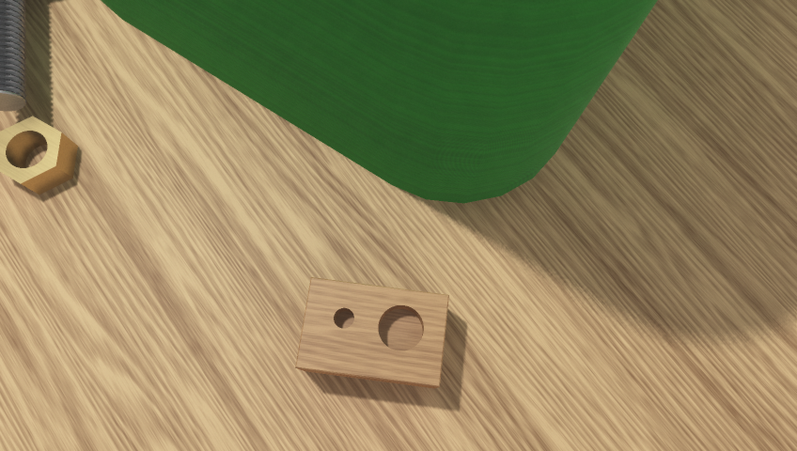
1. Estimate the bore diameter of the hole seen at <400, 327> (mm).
20mm
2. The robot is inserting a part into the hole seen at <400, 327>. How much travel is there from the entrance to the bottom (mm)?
11mm
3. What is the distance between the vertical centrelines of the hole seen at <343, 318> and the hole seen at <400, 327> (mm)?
26mm
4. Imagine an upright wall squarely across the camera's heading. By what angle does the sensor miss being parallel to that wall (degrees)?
73 deg
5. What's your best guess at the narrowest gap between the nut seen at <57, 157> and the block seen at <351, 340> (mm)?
144mm
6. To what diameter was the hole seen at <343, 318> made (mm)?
9mm
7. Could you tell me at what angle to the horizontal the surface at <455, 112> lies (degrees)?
90 deg
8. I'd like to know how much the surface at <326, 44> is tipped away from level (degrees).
90 deg
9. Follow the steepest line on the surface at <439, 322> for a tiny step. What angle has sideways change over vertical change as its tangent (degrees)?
90 deg
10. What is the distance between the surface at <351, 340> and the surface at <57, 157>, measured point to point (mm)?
177mm
